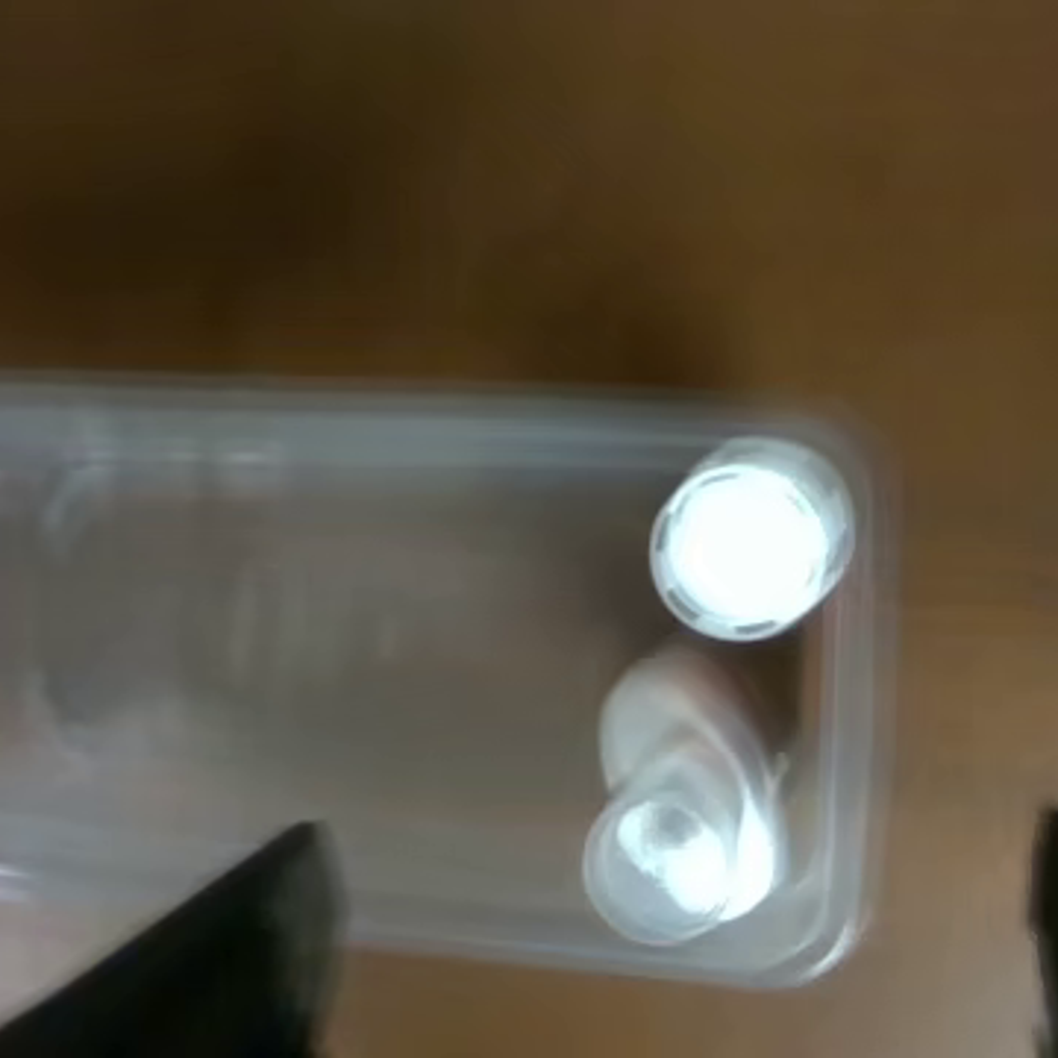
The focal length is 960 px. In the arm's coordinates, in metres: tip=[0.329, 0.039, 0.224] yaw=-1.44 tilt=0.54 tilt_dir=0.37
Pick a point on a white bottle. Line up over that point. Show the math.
White bottle: at (674, 833)
Where the gripper would land: (731, 721)
Offset right in the picture ≈ -0.010 m
Offset up in the picture ≈ -0.020 m
Picture right, in the arm's axes = (cos(yaw), sin(yaw)) = (cos(-1.44), sin(-1.44)) = (0.130, -0.991)
Picture up, in the arm's axes = (-sin(yaw), cos(yaw)) = (0.991, 0.130)
Move = offset right × picture right + offset up × picture up = -0.010 × (0.130, -0.991) + (-0.020) × (0.991, 0.130) = (-0.021, 0.007) m
Goal = tip + move = (0.329, 0.039) + (-0.021, 0.007) = (0.308, 0.046) m
Distance to move = √((-0.021)² + 0.007²) = 0.022 m
Already lined up (within 0.02 m)? 0.022 ≥ 0.02, so no
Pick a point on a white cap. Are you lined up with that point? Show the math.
White cap: at (750, 542)
Where the gripper would land: (731, 721)
Offset right in the picture ≈ 0.006 m
Offset up in the picture ≈ 0.042 m
Picture right, in the arm's axes = (cos(yaw), sin(yaw)) = (cos(-1.44), sin(-1.44)) = (0.130, -0.991)
Picture up, in the arm's axes = (-sin(yaw), cos(yaw)) = (0.991, 0.130)
Move = offset right × picture right + offset up × picture up = 0.006 × (0.130, -0.991) + 0.042 × (0.991, 0.130) = (0.042, 0.000) m
Goal = tip + move = (0.329, 0.039) + (0.042, 0.000) = (0.371, 0.039) m
Distance to move = √(0.042² + 0.000²) = 0.042 m
Lined up (within 0.02 m)? 0.042 ≥ 0.02, so no
